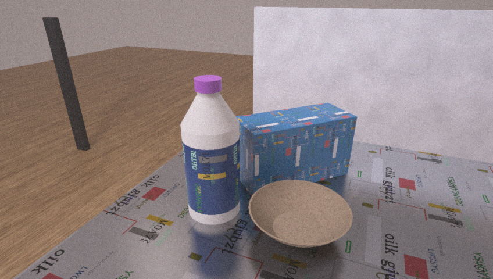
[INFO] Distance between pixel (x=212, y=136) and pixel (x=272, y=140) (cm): 10.2 cm
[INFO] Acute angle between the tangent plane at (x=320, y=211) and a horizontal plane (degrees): 44 deg
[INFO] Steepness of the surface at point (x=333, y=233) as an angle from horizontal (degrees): 46 deg
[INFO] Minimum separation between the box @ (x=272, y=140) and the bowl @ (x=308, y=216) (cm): 2.2 cm
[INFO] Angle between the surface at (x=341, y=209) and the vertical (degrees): 40 deg
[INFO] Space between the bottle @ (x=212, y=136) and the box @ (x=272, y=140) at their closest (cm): 2.1 cm
